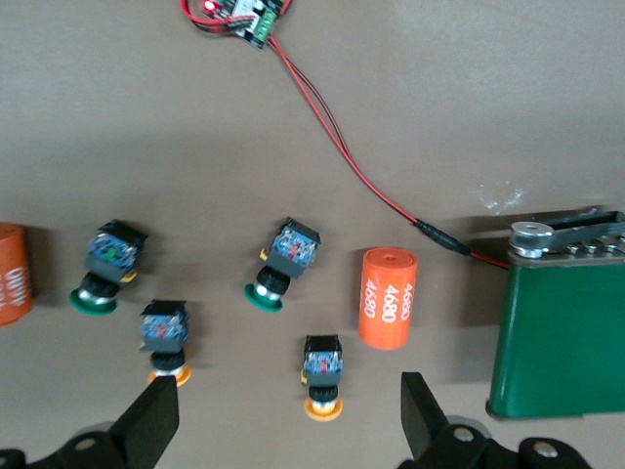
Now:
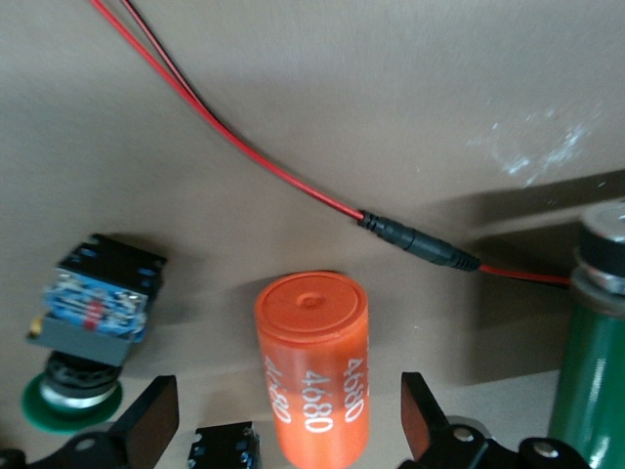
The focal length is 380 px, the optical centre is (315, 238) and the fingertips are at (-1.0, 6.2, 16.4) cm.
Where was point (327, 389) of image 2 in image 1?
[396, 296]
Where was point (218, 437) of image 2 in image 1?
[320, 339]
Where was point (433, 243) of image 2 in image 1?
[448, 238]
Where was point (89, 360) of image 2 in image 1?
[284, 274]
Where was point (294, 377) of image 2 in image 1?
[382, 288]
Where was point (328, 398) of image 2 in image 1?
[396, 301]
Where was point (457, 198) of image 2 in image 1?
[462, 218]
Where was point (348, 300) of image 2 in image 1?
[408, 258]
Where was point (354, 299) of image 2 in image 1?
[410, 259]
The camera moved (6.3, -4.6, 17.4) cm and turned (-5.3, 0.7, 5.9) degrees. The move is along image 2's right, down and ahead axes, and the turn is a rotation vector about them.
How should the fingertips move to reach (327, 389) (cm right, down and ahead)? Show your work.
In image 1: (396, 296)
Lens distortion: small
Corrected for the turn = (396, 296) rotated by (5.3, -0.7, -5.9) degrees = (394, 252)
Disparity in y = 252 - 389 = -137 px
Pixels from centre = 252 - 238 = 14 px
Depth = (focal length * move down - pixels from centre * move ahead) / disparity = (380 * (-4.6) - 14 * 17.4) / (-137) = (-1748 - 243.6) / (-137) = -1991.6 / (-137) = 14.5 cm
Right of the camera = (x - centre x) * depth / focal length = (327 - 315) * 14.5 / 380 = 0.5 cm
Down from the camera = (y - centre y) * depth / focal length = (389 - 238) * 14.5 / 380 = 5.8 cm
Offset = (right, down, depth) - fingertips = (0.5, 5.8, 14.5) - (-1.0, 6.2, 16.4) = (1.5, -0.4, -1.9) cm
If I closed now, would that point be between the fingertips? yes
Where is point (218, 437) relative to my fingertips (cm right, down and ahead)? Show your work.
In image 1: (320, 339)
Lens distortion: small
Corrected for the turn = (320, 339) rotated by (5.3, -0.7, -5.9) degrees = (324, 301)
Disparity in y = 301 - 437 = -136 px
Pixels from centre = 301 - 238 = 63 px
Depth = (focal length * move down - pixels from centre * move ahead) / disparity = (380 * (-4.6) - 63 * 17.4) / (-136) = (-1748 - 1096.2) / (-136) = -2844.2 / (-136) = 20.9 cm
Right of the camera = (x - centre x) * depth / focal length = (218 - 315) * 20.9 / 380 = -5.3 cm
Down from the camera = (y - centre y) * depth / focal length = (437 - 238) * 20.9 / 380 = 10.9 cm
Offset = (right, down, depth) - fingertips = (-5.3, 10.9, 20.9) - (-1.0, 6.2, 16.4) = (-4.3, 4.7, 4.5) cm
If I closed now, would that point be between the fingertips? no
